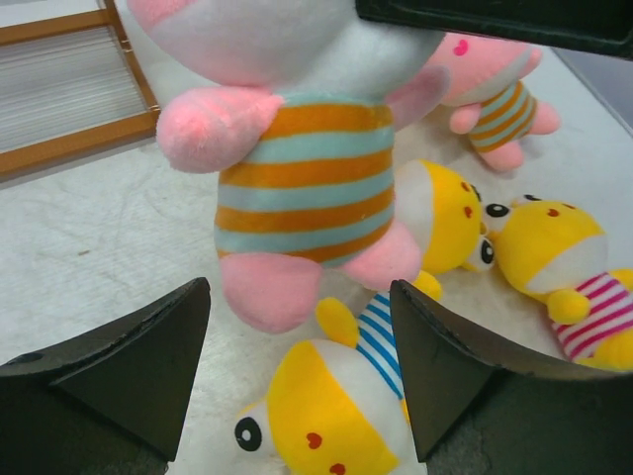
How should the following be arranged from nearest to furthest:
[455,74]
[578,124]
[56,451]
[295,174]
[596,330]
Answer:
[56,451] < [295,174] < [596,330] < [455,74] < [578,124]

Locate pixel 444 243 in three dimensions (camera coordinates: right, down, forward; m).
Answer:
(0.116, 0.002, 0.347)

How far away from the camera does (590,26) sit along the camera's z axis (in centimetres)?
10.2

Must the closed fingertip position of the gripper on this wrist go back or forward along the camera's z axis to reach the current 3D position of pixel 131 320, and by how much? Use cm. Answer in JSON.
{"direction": "back", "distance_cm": 4.9}

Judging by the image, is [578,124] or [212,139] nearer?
[212,139]

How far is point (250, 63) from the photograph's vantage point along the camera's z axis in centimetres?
13.1

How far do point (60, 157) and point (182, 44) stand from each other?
33.0 centimetres

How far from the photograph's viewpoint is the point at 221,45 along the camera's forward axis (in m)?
0.125

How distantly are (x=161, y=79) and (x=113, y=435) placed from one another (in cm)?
46.9

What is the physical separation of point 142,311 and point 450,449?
0.085 m

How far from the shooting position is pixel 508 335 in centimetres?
39.8

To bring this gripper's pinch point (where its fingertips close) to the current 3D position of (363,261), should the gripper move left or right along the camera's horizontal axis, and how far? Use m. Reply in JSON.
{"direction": "right", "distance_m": 0.027}

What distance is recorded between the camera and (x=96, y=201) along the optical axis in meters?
0.386

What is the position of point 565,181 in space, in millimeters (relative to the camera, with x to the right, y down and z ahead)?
(323, -78, 496)

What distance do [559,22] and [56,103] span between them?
479 mm

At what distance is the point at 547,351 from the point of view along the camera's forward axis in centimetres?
39.7

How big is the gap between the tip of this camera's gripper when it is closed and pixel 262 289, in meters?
0.016

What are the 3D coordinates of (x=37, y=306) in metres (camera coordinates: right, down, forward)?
(-0.244, 0.057, 0.339)

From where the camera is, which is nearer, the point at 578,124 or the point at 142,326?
the point at 142,326

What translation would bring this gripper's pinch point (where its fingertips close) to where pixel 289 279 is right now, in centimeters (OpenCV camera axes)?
(-0.5, -0.2, 0.7)

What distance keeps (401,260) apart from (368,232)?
2.4 cm

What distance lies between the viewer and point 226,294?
0.520ft

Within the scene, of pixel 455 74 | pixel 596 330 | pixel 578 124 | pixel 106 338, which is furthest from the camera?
pixel 578 124

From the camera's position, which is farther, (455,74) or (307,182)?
(455,74)

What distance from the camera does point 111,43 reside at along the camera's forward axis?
1.519 feet

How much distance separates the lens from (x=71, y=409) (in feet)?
0.218

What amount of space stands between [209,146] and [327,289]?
11.05 inches
